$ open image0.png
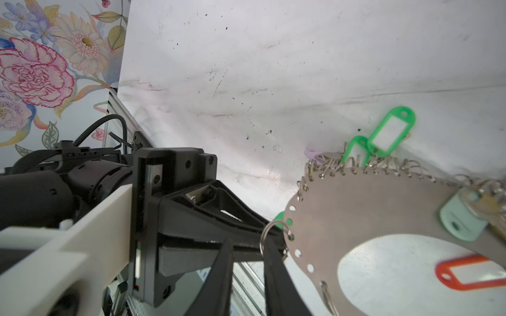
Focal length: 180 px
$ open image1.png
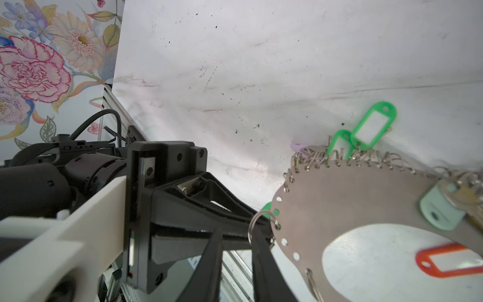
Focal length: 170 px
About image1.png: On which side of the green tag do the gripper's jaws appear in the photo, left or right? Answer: left
